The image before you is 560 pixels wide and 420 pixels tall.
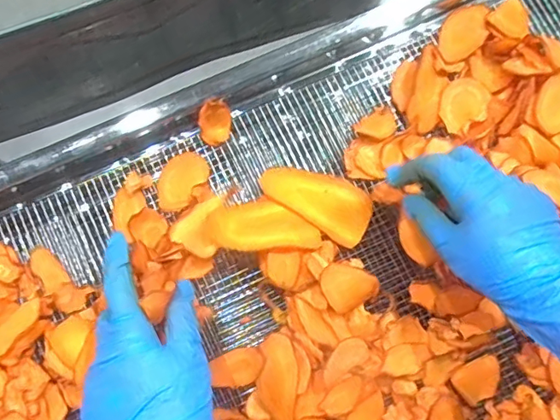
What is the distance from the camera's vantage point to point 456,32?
46.9 centimetres

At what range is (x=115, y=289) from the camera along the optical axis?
334 mm

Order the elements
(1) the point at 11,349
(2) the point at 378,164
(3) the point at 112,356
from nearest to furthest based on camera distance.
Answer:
1. (3) the point at 112,356
2. (1) the point at 11,349
3. (2) the point at 378,164

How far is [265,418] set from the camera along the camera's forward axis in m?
0.40

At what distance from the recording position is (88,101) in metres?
0.48

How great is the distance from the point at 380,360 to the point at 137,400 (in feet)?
0.64

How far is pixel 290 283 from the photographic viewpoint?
40.4cm

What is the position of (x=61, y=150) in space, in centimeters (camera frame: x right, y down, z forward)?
(-17.6, -4.8, 40.7)

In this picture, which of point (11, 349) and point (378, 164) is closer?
point (11, 349)

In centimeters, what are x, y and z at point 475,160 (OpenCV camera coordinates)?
(13.3, -3.4, 36.1)

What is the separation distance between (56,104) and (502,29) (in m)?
0.40

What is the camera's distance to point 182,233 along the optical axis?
389 millimetres

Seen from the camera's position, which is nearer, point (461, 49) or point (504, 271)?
point (504, 271)

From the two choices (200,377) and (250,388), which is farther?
(250,388)

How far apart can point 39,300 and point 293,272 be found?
0.20 metres

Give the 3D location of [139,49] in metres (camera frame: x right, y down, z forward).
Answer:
(-0.124, -0.141, 0.450)

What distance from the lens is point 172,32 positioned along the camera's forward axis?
1.489 feet

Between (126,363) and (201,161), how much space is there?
0.599 ft

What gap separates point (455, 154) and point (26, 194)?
33.8 centimetres

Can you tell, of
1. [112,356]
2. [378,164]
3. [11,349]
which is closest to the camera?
[112,356]

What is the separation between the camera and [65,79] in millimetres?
433

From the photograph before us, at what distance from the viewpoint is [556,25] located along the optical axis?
1.619ft

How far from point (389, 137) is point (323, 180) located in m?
0.07
